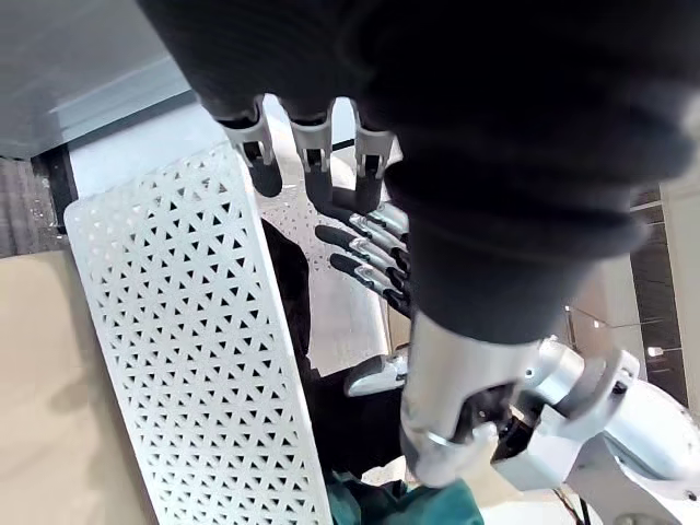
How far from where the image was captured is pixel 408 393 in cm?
9.3

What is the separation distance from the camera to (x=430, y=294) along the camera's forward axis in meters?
0.068

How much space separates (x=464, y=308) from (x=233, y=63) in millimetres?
65

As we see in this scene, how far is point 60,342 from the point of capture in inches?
7.15

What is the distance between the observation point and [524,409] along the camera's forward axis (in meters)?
0.178

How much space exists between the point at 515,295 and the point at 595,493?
0.188 m

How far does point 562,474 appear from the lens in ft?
0.545

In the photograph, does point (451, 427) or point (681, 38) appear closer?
point (681, 38)

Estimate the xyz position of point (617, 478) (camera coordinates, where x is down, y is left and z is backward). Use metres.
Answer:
(0.103, -0.128, -0.161)

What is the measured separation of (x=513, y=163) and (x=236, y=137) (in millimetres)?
95

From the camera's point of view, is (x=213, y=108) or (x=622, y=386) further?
(x=622, y=386)

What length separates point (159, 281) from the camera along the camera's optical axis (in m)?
0.161

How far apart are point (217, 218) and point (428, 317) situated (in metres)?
0.114

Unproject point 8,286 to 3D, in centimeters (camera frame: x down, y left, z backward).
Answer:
(0.8, 17.5, -16.2)

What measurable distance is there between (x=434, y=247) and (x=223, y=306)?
12.3 cm

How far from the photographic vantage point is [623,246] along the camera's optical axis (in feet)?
0.186

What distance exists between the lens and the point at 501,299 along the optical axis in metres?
0.060

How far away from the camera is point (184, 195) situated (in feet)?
0.493

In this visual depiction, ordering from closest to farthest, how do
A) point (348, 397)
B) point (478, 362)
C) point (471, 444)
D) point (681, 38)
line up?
point (681, 38) → point (478, 362) → point (471, 444) → point (348, 397)

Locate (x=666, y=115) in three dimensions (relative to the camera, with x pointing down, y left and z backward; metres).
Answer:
(-0.023, -0.046, -0.048)

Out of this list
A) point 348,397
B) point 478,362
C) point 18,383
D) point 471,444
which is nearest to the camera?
point 478,362

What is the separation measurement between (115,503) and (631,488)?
28.6cm

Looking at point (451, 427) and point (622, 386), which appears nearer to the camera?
point (451, 427)
